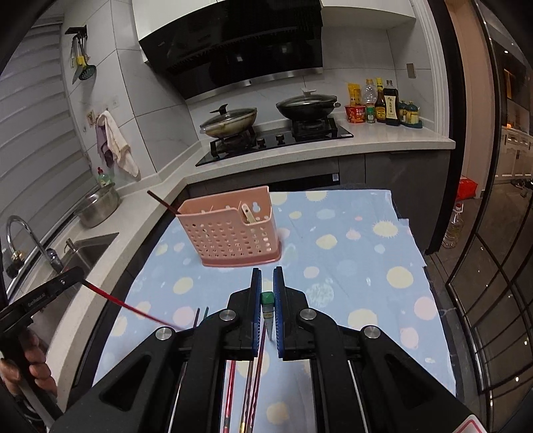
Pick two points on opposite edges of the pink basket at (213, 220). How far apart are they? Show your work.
Real size ~ 15.9 cm
Edge pixels: (221, 193), (235, 266)
Size in pixels = sqrt((235 - 221)**2 + (266 - 193)**2) = 74 px
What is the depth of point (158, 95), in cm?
86.2
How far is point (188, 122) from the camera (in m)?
1.199
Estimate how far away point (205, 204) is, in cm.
42.9
